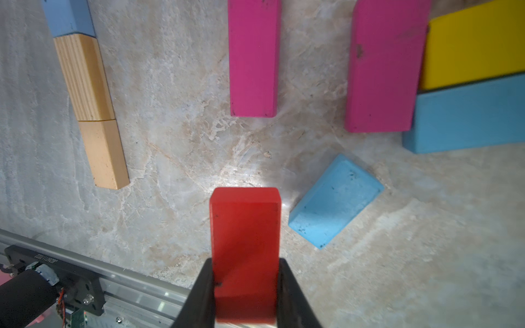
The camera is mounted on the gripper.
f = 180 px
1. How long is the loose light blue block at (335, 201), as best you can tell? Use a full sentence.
Along its longest axis, the loose light blue block at (335, 201) measures 6 cm.
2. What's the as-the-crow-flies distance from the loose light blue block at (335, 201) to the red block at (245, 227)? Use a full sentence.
Measured in 3D, the distance from the loose light blue block at (335, 201) to the red block at (245, 227) is 7 cm.
